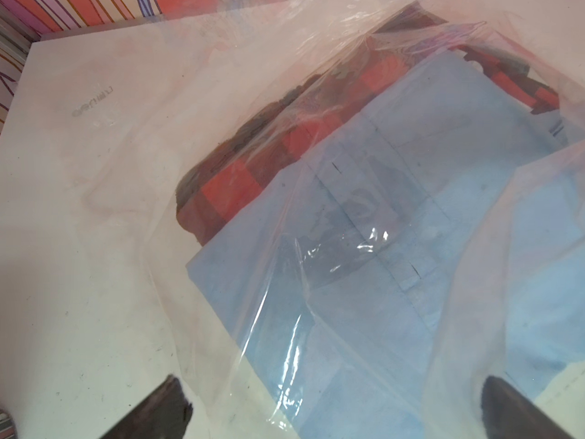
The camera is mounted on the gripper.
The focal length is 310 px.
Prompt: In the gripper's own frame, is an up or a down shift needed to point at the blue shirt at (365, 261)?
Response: down

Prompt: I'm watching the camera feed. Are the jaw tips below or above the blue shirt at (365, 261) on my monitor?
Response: below

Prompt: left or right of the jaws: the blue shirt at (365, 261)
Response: right

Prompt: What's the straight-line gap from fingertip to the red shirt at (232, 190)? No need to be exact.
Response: roughly 183 millimetres

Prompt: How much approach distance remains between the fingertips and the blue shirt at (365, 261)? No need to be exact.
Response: roughly 118 millimetres

